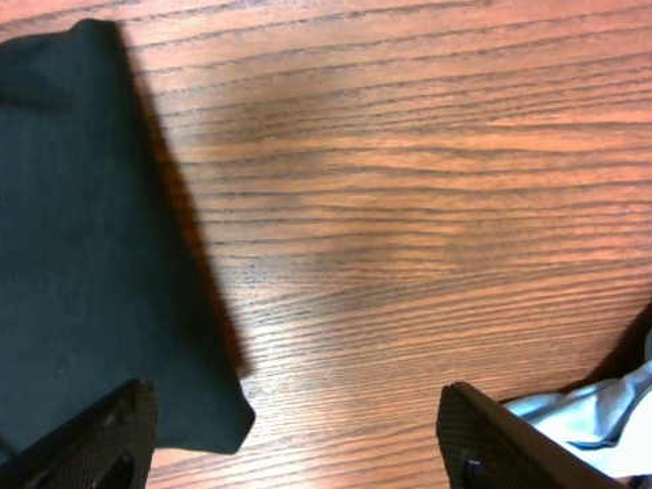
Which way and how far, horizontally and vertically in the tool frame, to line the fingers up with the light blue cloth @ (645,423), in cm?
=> right by 17.0 cm; down by 9.8 cm
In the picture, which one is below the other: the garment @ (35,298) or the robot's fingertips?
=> the robot's fingertips
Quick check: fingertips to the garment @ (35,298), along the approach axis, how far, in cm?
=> approx. 8.6 cm
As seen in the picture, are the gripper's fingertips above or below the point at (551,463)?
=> above
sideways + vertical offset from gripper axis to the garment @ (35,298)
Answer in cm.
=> left by 11.1 cm; down by 2.7 cm
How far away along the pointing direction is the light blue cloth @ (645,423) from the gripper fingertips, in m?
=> approx. 0.087 m
